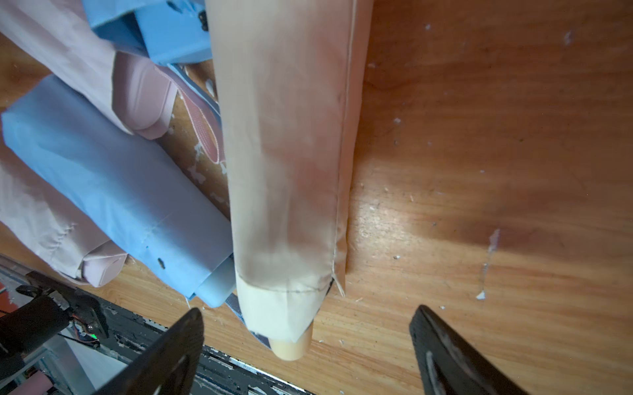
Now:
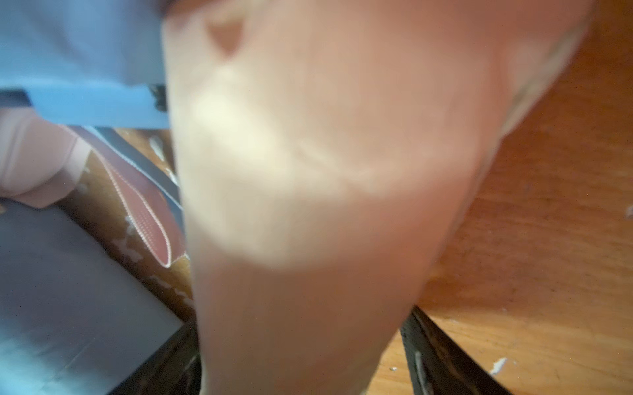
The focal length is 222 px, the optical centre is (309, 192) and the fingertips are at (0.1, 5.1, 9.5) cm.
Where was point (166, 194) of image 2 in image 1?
[215, 112]
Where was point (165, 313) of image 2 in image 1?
[222, 218]
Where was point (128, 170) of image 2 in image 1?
[194, 96]
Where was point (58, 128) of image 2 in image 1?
[160, 75]
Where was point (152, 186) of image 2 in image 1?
[206, 105]
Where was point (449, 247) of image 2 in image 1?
[415, 115]
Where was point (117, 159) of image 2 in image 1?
[188, 89]
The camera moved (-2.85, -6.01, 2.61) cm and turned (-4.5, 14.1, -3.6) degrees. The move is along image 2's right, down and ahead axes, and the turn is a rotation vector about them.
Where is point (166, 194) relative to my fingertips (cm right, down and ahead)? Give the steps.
Match in image 1: (215, 112)
Lens distortion: small, but non-square pixels can throw off triangulation
Depth by eye ≈ 8.7 cm
Right of the camera = (x - centre x) * depth / focal length = (166 - 309) * 8.7 / 222 = -5.6 cm
Down from the camera = (y - centre y) * depth / focal length = (194 - 192) * 8.7 / 222 = 0.1 cm
From the fingertips = (right, down, depth) - fingertips = (-5.6, 0.1, 8.7) - (0.1, 5.1, 9.5) = (-5.7, -5.0, -0.8) cm
Between the fingers? no
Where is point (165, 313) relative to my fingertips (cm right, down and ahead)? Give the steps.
Match in image 1: (222, 218)
Lens distortion: small
Corrected for the turn = (222, 218) rotated by (4.5, -14.1, 3.6) degrees = (150, 195)
Parallax in y = 195 - 313 = -118 px
Pixels from centre = 195 - 192 = 3 px
Depth = (focal length * move down - pixels from centre * move ahead) / parallax = (222 * (-6.01) - 3 * 2.61) / (-118) = (-1334.22 - 7.83) / (-118) = -1342.05 / (-118) = 11.4 cm
Right of the camera ≈ -7.4 cm
Down from the camera ≈ 5.8 cm
From the fingertips = (right, down, depth) - fingertips = (-7.4, 5.8, 11.4) - (0.1, 5.1, 9.5) = (-7.5, 0.7, 1.9) cm
Between the fingers? no
